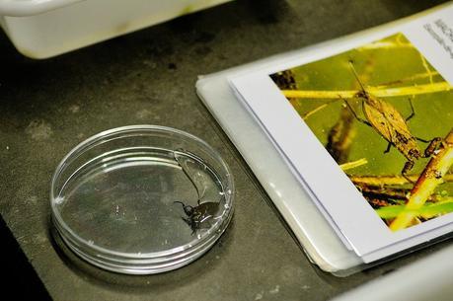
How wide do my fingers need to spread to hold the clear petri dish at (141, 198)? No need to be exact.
89 mm
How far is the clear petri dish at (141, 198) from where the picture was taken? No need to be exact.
538 mm
